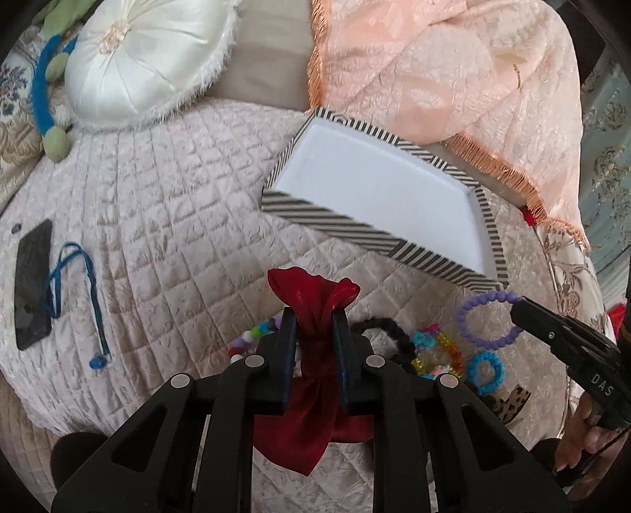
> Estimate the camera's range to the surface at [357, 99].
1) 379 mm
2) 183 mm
1
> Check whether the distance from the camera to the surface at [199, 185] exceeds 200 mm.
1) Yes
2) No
1
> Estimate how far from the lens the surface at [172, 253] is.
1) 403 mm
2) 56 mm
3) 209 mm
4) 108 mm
3
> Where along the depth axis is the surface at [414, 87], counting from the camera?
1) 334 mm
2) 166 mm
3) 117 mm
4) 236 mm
1
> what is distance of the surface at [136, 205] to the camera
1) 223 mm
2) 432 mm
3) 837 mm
1
